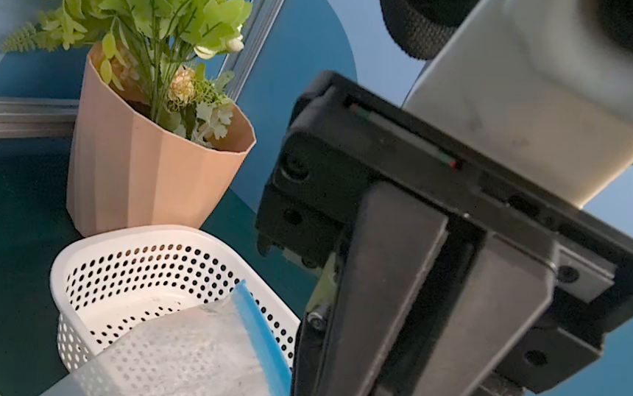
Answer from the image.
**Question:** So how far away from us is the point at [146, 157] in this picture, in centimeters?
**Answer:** about 49.2cm

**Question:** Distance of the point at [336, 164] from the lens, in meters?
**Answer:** about 0.123m

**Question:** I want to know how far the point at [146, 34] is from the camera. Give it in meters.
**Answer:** about 0.502m

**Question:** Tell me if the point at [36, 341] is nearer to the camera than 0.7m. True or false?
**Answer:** true

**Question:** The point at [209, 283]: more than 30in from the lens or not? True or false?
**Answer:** false

